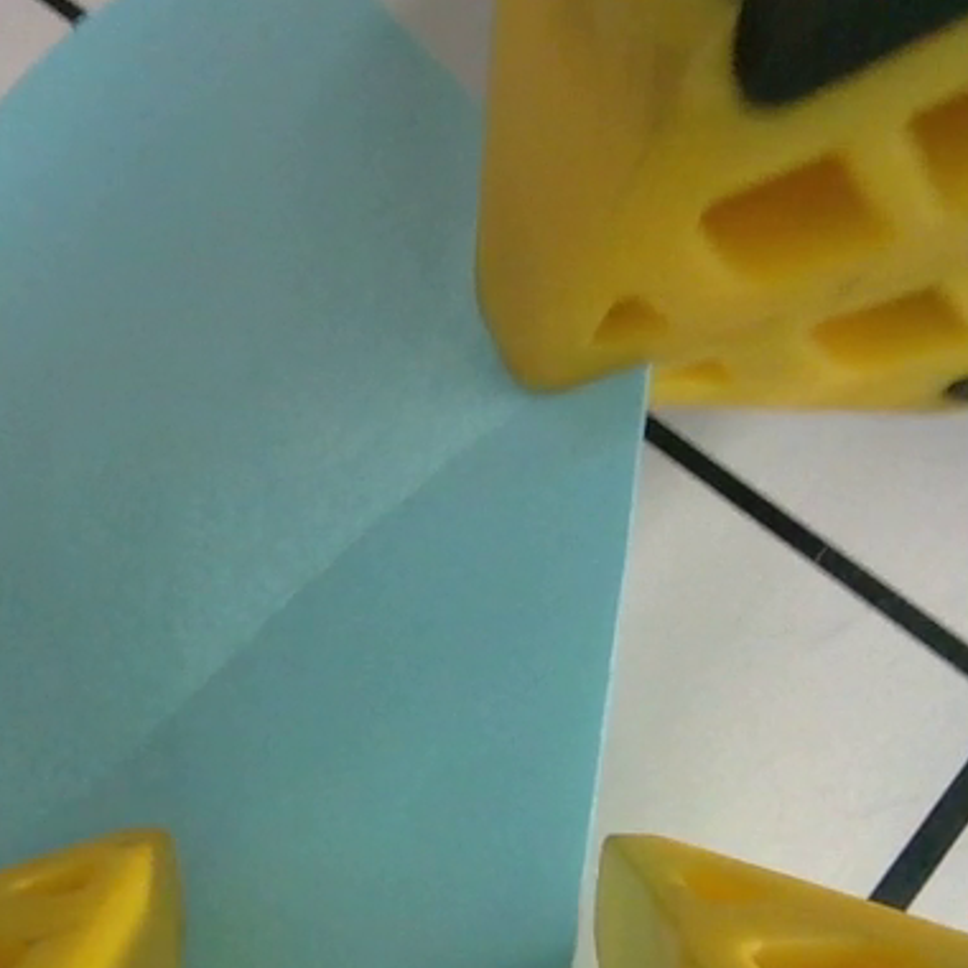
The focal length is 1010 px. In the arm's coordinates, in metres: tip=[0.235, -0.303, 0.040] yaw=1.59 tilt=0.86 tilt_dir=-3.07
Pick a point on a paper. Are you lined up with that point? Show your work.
Paper: pixel (235, 564)
Where the gripper would land if lowered vertically: (396, 896)
Gap right in the picture ≈ -0.022 m
Gap up in the picture ≈ 0.042 m
Picture right, in the arm's axes = (cos(yaw), sin(yaw)) = (cos(1.59), sin(1.59)) = (-0.019, 1.000)
Picture up, in the arm's axes = (-sin(yaw), cos(yaw)) = (-1.000, -0.019)
Move = gap right · picture right + gap up · picture up = -0.022 · (-0.019, 1.000) + 0.042 · (-1.000, -0.019) = (-0.042, -0.023) m
Goal = tip + move = (0.235, -0.303) + (-0.042, -0.023) = (0.193, -0.326) m
Distance to move = √((-0.042)² + (-0.023)²) = 0.048 m
Lined up (within 0.02 m)? 0.048 ≥ 0.02, so no
